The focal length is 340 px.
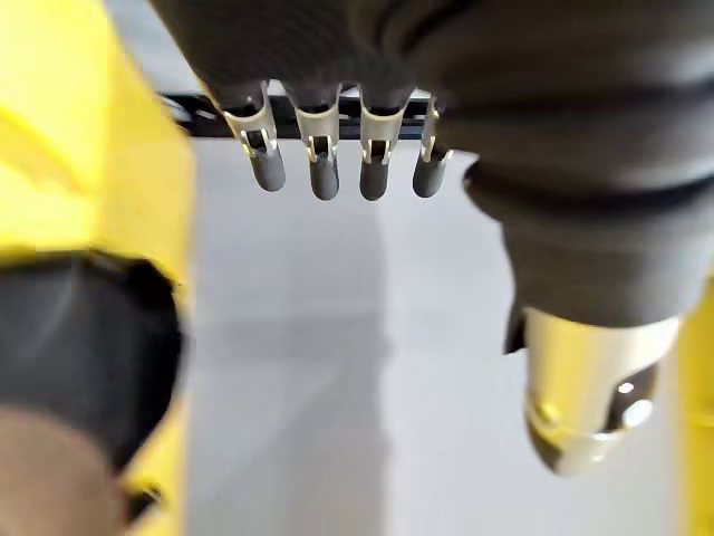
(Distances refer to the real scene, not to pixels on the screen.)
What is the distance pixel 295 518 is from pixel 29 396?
571 millimetres

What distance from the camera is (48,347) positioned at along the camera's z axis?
161 millimetres

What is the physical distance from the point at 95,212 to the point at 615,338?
0.27 meters

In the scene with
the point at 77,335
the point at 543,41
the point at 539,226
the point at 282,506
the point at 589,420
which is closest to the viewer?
the point at 543,41

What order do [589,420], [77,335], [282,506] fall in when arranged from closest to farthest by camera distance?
[589,420] → [77,335] → [282,506]

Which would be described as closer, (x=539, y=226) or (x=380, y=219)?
(x=539, y=226)

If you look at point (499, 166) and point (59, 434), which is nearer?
point (499, 166)

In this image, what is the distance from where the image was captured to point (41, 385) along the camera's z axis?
15.4 centimetres

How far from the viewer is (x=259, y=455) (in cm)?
58.4

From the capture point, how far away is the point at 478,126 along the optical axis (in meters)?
0.06

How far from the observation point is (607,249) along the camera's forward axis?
64 millimetres

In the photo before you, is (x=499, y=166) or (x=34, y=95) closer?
(x=499, y=166)

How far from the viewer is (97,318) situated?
199 millimetres

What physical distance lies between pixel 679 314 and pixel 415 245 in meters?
0.61

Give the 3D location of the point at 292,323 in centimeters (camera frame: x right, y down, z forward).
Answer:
(-13.9, 8.7, 62.6)

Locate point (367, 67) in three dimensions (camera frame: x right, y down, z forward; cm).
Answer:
(0.0, -4.3, 7.0)

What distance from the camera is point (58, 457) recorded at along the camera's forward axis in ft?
0.50

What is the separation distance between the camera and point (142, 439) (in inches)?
8.13

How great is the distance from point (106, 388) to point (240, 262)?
44.0 centimetres

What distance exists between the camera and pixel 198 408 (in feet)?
1.88

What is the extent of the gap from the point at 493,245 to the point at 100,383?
705 millimetres

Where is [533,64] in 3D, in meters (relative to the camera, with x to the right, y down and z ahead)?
(0.025, -0.031, 0.050)

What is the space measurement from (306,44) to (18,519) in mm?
201
